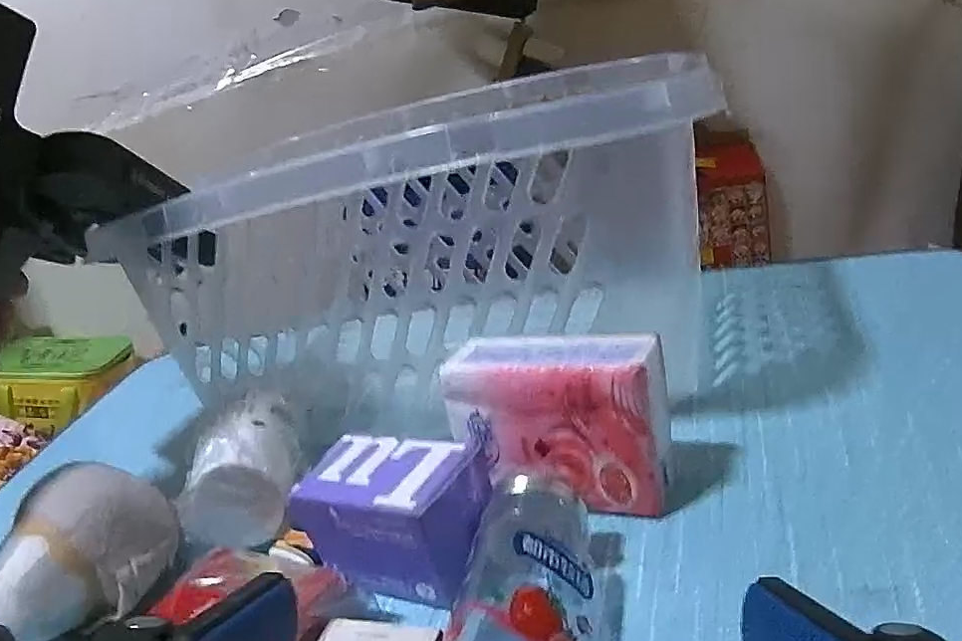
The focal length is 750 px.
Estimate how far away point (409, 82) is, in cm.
99.9
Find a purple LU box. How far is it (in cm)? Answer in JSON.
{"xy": [393, 504], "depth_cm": 19.9}
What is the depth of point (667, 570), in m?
0.205
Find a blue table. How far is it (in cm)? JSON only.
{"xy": [909, 441], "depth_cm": 22.7}
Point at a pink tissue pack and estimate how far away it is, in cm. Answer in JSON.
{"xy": [561, 418], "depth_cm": 22.1}
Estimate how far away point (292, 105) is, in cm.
99.9
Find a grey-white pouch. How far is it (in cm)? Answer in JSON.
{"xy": [81, 549], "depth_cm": 21.3}
